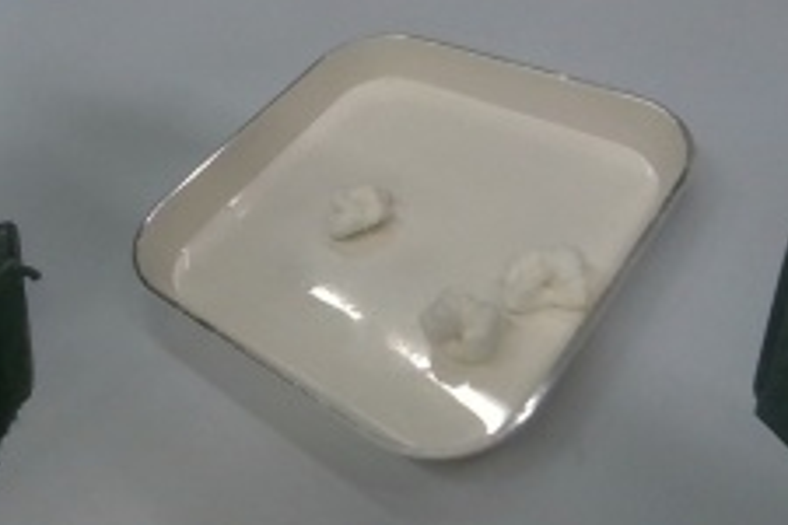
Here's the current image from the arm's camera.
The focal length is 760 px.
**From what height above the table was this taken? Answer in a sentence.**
The camera is at 7.8 inches.

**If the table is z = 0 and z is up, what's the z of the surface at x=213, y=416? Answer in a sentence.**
Its height is 0.0 inches.

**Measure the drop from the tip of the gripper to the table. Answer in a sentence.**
The drop is 4.4 inches.

